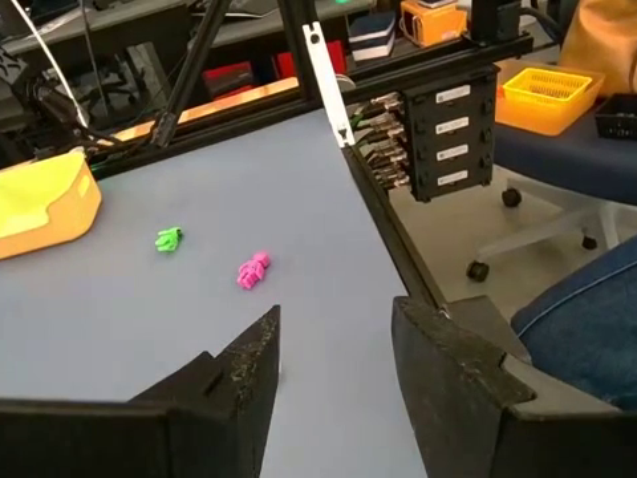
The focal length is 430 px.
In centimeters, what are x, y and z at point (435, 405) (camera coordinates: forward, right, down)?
(8.0, 2.1, 3.0)

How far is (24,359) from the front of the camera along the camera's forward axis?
0.33m

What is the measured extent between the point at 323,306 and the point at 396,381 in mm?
79

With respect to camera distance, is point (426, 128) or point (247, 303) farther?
point (426, 128)

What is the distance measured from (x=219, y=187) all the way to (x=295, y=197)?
0.10 metres

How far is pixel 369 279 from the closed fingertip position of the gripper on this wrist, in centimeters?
21.6

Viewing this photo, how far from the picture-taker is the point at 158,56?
82.9 cm

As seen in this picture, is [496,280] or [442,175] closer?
[442,175]

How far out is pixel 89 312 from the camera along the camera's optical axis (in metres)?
0.36

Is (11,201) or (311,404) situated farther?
(11,201)

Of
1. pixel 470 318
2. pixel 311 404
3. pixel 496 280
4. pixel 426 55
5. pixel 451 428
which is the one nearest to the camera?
pixel 451 428

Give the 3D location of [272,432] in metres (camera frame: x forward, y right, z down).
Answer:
(0.245, -0.027, 0.112)

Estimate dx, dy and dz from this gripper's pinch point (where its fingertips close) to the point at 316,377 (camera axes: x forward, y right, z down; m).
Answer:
(0.158, -0.003, 0.066)

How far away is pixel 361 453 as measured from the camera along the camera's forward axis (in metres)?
0.23

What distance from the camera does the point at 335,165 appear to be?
0.46 meters

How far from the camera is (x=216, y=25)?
48.4cm

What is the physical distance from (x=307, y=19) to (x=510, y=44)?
0.26 metres

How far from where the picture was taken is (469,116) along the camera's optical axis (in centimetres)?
59.9

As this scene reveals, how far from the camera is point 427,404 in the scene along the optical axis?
0.272 feet

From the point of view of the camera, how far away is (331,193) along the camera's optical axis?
1.379 ft

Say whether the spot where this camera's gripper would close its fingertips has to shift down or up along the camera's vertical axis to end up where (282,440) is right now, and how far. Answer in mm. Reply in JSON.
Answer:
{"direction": "down", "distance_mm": 94}

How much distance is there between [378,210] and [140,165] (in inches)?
13.82

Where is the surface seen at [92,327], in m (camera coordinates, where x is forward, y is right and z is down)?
(0.345, -0.190, 0.074)

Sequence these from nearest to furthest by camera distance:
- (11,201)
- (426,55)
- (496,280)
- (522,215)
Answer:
(11,201)
(426,55)
(496,280)
(522,215)

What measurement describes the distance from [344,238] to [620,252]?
35.8 centimetres

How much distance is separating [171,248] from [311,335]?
0.18m

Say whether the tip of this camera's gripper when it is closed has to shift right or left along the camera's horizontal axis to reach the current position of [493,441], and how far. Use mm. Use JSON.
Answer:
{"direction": "right", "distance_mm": 23}
